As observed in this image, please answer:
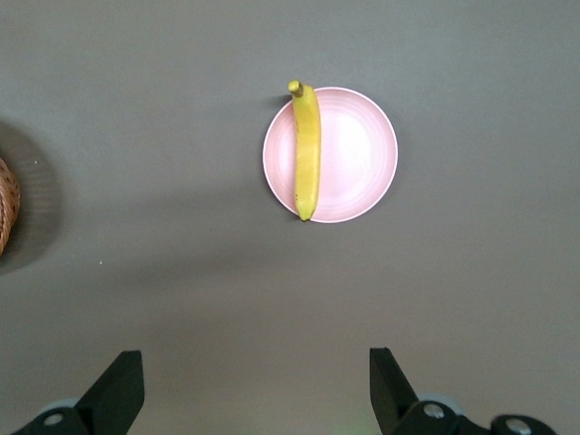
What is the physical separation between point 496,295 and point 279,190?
0.393 meters

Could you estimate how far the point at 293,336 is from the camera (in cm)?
64.3

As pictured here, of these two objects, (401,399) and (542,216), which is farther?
(542,216)

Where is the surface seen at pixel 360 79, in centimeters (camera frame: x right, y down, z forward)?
(10.3, -20.2, 56.2)

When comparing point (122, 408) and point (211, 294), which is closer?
point (122, 408)

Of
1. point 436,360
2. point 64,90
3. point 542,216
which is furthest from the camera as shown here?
point 436,360

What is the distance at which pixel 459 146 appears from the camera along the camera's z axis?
582 millimetres

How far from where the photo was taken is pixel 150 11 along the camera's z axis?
54.1 centimetres

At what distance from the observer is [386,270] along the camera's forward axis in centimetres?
62.1

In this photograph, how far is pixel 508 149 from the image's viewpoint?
22.92 inches

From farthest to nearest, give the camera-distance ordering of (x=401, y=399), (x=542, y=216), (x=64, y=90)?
(x=542, y=216)
(x=64, y=90)
(x=401, y=399)

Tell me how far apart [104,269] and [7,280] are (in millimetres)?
168

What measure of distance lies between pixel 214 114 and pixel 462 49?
0.372 metres

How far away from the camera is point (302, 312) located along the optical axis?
63.5cm

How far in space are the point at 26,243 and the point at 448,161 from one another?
0.681 m

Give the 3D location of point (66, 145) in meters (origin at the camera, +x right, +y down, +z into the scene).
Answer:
(-0.345, -0.110, 0.580)

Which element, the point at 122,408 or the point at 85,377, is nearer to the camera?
the point at 122,408

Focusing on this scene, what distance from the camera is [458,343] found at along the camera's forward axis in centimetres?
64.7

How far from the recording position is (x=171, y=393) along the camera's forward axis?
665 millimetres

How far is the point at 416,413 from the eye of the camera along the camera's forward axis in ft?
0.342

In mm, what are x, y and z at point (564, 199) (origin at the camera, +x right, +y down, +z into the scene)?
(424, -28, 598)

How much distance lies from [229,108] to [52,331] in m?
0.482

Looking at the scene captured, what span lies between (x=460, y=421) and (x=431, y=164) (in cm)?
53.1
